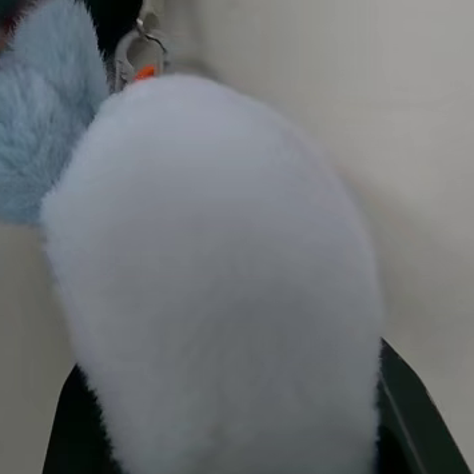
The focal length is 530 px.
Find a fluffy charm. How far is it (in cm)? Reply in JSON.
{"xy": [211, 255], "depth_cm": 5.8}
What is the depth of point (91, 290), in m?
0.061
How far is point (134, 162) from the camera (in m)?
0.063
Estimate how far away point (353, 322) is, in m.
0.060
